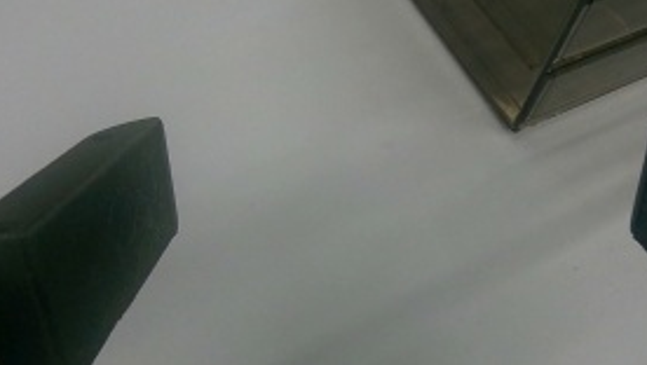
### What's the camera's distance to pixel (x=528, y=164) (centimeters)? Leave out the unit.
19.1

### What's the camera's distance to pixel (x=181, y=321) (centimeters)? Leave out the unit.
16.5

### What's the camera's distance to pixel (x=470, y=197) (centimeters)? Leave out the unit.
18.5

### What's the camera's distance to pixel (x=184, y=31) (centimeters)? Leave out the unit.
22.4

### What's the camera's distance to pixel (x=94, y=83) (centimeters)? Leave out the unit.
21.0

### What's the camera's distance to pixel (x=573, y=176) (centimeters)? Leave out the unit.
18.9

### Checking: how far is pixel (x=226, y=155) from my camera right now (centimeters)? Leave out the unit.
19.4

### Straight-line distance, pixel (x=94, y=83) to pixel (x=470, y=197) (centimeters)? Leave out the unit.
15.4

